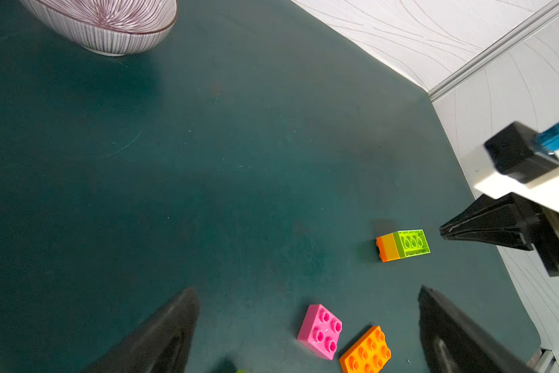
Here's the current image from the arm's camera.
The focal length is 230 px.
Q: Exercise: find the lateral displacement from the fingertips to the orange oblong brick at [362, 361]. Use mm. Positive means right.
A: 53
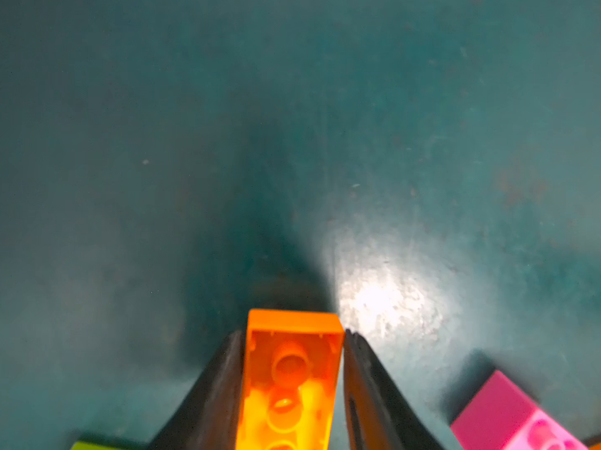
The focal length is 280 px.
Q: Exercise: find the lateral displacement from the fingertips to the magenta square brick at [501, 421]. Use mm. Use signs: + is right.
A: 75
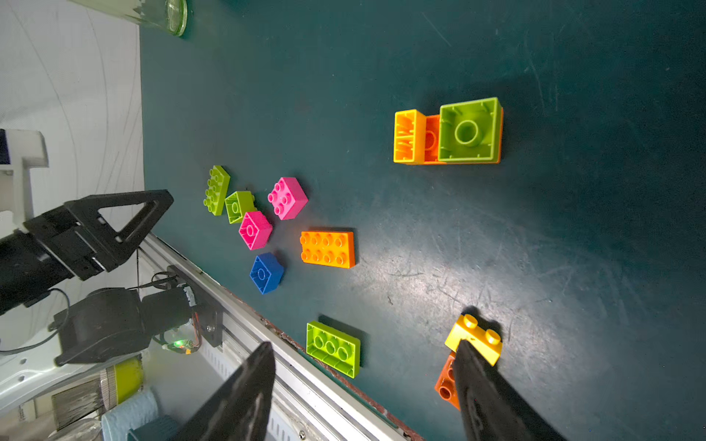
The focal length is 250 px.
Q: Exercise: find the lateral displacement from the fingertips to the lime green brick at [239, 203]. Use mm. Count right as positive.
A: -155
